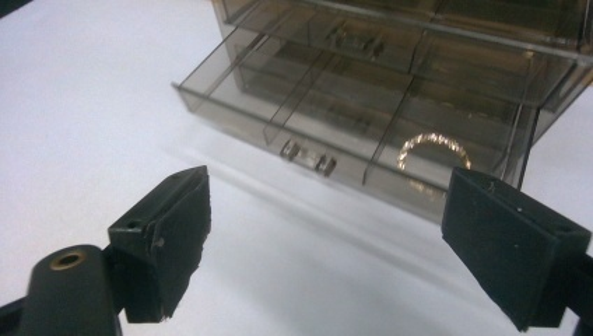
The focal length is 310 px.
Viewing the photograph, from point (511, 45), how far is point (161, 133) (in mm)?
265

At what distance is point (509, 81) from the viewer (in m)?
0.161

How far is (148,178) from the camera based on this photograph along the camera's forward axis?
25.1cm

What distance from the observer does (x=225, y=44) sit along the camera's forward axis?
0.238 m

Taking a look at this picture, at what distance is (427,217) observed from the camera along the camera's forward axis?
8.24 inches

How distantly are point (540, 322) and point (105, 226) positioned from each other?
25.8 cm

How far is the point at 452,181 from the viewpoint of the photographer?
0.088 m

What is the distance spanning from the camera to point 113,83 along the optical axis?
328mm

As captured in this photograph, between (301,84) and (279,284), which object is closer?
(279,284)

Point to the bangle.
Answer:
[432, 150]

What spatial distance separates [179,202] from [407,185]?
12.6 cm

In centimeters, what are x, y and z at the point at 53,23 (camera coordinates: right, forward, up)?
(-33.3, 41.5, 19.9)

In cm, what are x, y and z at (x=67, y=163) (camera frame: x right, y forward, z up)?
(-20.4, 27.0, 0.4)

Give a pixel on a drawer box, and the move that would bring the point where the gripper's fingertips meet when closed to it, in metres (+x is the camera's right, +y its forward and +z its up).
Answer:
[420, 90], offset (0.071, 0.082, 0.056)

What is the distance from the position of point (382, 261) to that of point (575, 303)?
137mm

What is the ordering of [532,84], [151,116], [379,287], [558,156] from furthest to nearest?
1. [151,116]
2. [558,156]
3. [379,287]
4. [532,84]

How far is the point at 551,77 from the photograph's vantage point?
0.149 metres

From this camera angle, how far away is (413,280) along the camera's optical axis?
18.8 centimetres
